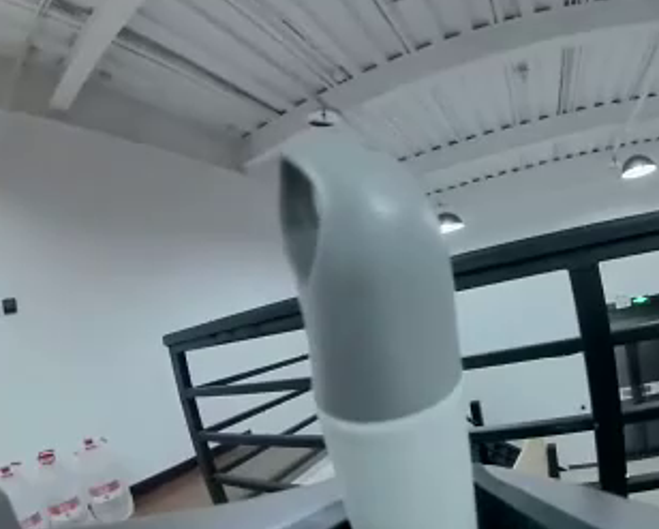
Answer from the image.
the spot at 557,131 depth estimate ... 3.5 metres
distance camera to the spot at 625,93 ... 2.8 metres
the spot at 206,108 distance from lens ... 3.2 metres
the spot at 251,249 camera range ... 3.7 metres
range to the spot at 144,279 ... 2.7 metres
